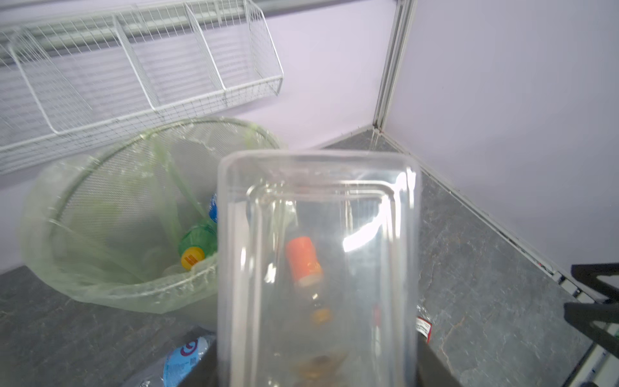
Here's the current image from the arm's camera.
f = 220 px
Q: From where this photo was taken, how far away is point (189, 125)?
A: The camera is 13.9 inches from point (189, 125).
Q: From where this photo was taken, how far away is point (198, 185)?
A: The camera is 16.5 inches from point (198, 185).
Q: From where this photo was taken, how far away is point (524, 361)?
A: The camera is 14.9 inches from point (524, 361).
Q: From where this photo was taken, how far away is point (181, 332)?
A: The camera is 16.3 inches from point (181, 332).
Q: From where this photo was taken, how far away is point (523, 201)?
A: The camera is 20.0 inches from point (523, 201).
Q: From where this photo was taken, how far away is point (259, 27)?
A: The camera is 18.6 inches from point (259, 27).
